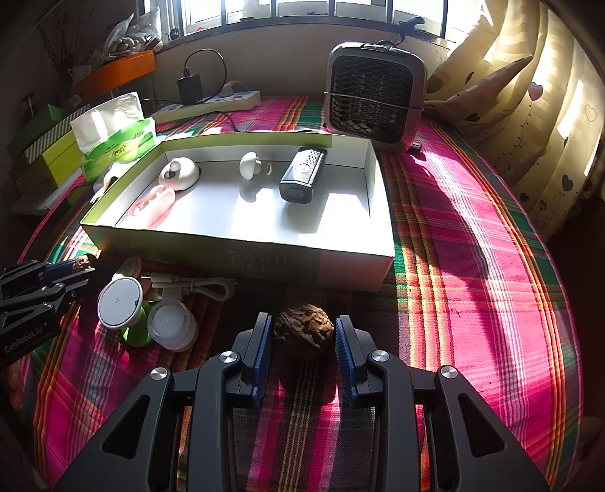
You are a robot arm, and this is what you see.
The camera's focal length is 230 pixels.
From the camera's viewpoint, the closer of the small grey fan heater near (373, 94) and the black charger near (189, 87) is the small grey fan heater.
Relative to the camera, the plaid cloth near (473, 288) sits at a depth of 5 inches.
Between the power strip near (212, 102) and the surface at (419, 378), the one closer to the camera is the surface at (419, 378).
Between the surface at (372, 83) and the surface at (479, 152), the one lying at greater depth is the surface at (479, 152).
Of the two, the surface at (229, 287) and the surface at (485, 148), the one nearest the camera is the surface at (229, 287).
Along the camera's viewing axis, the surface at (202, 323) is 5 inches out.
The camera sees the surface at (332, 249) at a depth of 4 inches.
